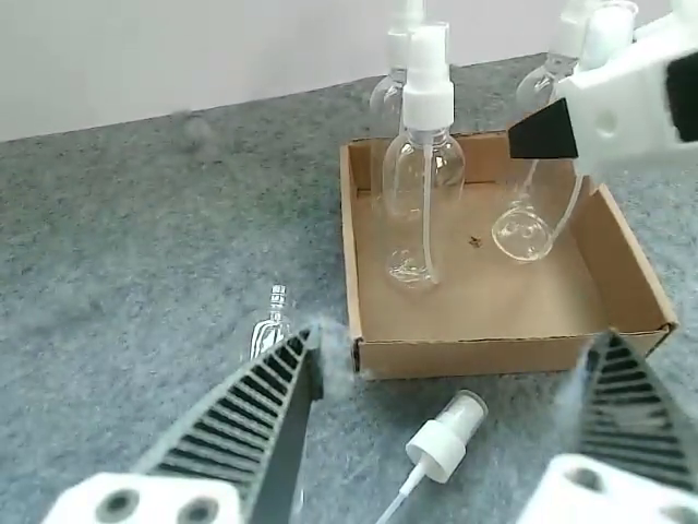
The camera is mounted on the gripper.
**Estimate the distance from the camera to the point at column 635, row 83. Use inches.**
Roughly 6.2 in.

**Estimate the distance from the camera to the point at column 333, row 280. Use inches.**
Roughly 12.0 in.

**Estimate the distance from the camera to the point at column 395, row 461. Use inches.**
Roughly 9.3 in.

